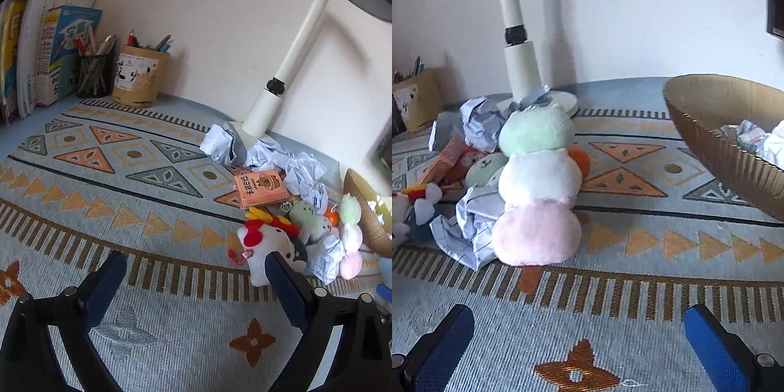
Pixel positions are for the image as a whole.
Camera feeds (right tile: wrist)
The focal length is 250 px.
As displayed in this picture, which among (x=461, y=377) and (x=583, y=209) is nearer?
(x=461, y=377)

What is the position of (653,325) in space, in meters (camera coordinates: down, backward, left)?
(0.072, -0.125, -0.038)

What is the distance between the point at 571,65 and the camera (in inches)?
15.81

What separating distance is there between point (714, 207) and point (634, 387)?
0.505ft

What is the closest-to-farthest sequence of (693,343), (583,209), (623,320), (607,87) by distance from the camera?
(693,343) → (623,320) → (583,209) → (607,87)

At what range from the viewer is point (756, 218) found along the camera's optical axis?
181mm

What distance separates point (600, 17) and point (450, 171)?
328 mm

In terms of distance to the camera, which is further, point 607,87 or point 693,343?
point 607,87

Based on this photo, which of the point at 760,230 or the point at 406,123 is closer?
the point at 760,230

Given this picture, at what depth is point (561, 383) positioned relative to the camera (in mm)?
103

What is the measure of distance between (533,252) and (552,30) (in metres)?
0.39

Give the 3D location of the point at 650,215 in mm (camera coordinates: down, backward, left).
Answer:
(14, -191, -48)

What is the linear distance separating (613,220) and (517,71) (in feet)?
0.95

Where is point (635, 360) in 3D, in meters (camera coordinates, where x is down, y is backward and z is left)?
(0.085, -0.110, -0.026)

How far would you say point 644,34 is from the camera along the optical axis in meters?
0.34

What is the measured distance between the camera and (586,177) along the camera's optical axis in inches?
8.51

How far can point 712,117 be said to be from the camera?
0.27 metres

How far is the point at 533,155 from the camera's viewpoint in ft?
0.53

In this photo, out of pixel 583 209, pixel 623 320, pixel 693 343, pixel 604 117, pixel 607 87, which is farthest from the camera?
pixel 607 87

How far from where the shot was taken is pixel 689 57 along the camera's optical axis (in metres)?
0.35

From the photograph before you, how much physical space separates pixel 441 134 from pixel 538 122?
196 millimetres

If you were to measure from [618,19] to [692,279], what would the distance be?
39.0cm

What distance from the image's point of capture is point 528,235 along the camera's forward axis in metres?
0.14
